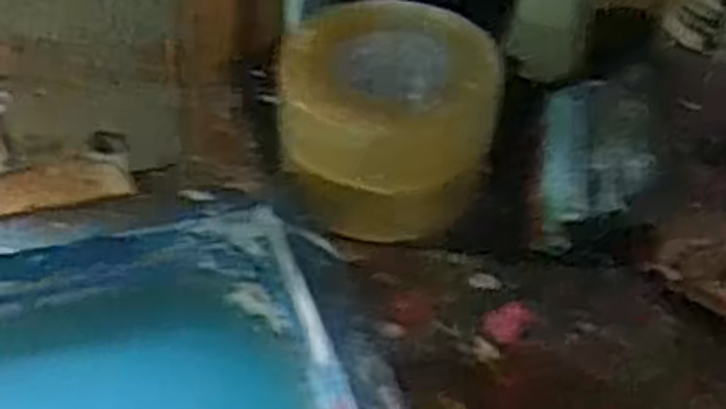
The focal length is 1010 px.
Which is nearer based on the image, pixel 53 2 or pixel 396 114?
pixel 396 114

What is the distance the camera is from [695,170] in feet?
2.351

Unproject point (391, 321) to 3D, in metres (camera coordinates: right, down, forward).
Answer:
(0.017, 0.070, 0.606)

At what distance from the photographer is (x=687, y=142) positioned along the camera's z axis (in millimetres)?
720

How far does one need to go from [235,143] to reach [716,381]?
0.382 m

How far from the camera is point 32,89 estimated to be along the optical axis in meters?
0.755

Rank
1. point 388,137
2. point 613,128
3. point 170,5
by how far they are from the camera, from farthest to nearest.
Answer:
point 170,5, point 613,128, point 388,137

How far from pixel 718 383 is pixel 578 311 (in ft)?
0.307

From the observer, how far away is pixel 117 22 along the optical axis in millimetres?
758

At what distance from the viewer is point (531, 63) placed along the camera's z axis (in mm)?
786

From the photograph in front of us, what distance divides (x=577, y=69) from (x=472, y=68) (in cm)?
16.4

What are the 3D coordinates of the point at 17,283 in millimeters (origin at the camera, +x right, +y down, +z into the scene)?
(-208, 47, 597)

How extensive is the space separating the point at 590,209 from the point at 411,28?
6.50 inches

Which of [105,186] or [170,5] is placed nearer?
[105,186]

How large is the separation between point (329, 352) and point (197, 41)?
333 millimetres

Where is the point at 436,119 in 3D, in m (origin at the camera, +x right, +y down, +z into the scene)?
(0.045, -0.053, 0.626)

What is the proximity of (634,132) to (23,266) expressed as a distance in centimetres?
40.5

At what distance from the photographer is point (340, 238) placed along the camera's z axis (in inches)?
25.62

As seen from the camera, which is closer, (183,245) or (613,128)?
(183,245)

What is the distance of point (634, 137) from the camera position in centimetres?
68.1

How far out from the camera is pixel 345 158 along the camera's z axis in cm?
62.8

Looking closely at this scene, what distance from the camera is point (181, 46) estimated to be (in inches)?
30.79

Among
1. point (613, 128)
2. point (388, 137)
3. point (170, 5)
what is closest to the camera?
point (388, 137)
